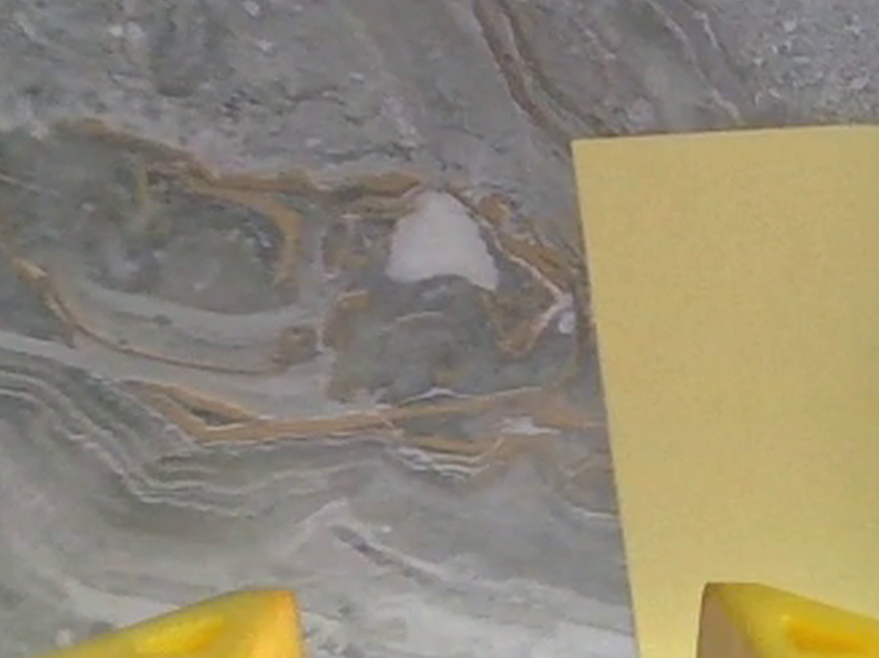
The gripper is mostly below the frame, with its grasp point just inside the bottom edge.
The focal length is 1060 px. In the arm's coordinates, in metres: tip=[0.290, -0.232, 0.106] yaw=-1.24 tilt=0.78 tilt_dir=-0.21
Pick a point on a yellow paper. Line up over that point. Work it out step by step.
Yellow paper: at (780, 307)
Going straight down, the gripper lands at: (247, 561)
Gap right in the picture ≈ 0.113 m
Gap up in the picture ≈ 0.049 m
Picture right, in the arm's axes = (cos(yaw), sin(yaw)) = (cos(-1.24), sin(-1.24)) = (0.325, -0.946)
Picture up, in the arm's axes = (-sin(yaw), cos(yaw)) = (0.946, 0.325)
Move = gap right × picture right + gap up × picture up = 0.113 × (0.325, -0.946) + 0.049 × (0.946, 0.325) = (0.083, -0.091) m
New position = tip + move = (0.290, -0.232) + (0.083, -0.091) = (0.373, -0.323) m
Distance to move = √(0.083² + (-0.091)²) = 0.123 m
Lined up before moving (within 0.02 m)? 0.123 ≥ 0.02, so no
